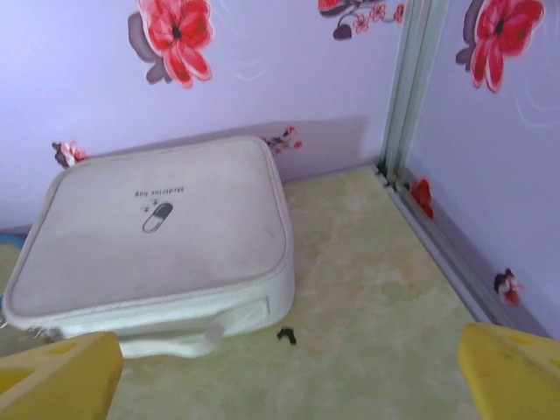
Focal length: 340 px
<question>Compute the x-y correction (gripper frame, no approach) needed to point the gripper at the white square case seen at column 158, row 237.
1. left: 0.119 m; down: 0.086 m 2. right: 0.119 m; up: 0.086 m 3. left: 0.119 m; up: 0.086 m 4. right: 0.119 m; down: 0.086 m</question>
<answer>1.</answer>
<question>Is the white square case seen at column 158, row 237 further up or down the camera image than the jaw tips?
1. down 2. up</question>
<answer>2.</answer>
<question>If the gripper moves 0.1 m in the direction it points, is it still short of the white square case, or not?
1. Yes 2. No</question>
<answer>1.</answer>
